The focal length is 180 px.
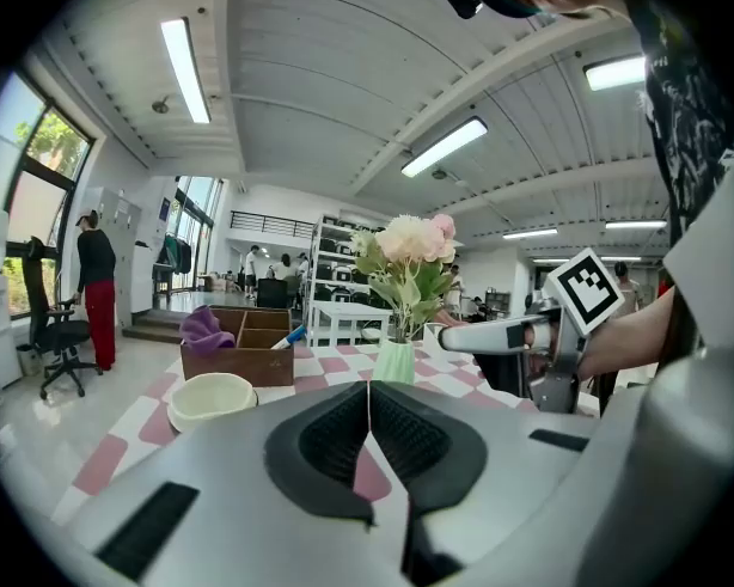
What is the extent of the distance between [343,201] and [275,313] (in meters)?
3.538

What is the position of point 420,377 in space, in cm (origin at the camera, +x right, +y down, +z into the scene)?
(12.0, 19.0, 37.8)

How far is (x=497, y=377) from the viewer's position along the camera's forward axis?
0.594 ft

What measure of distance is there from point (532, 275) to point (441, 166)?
5.247 meters

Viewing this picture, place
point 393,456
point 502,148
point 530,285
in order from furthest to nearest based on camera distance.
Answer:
point 530,285 > point 502,148 > point 393,456

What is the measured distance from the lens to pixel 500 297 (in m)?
4.594

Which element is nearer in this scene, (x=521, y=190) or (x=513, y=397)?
(x=513, y=397)

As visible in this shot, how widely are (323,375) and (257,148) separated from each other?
10.670ft

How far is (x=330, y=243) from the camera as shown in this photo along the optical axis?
2694 millimetres

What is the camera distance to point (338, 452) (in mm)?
68

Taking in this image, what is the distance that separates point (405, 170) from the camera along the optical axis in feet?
6.643

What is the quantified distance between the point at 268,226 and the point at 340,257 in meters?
3.653

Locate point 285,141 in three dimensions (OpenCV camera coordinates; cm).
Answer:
(-114.1, -212.6, 195.2)

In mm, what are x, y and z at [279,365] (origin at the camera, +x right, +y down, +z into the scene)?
(-150, 123, 278)

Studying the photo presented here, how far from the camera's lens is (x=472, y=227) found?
407.5 centimetres

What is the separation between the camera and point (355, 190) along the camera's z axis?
3045mm

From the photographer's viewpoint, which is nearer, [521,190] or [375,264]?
[375,264]

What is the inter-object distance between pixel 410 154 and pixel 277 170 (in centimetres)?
220.0

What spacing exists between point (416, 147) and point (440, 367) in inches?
103.12

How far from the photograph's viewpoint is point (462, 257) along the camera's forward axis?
5.485m

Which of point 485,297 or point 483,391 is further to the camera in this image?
point 485,297

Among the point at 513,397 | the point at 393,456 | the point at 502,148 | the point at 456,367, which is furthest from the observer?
the point at 502,148

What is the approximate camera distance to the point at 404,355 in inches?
8.13
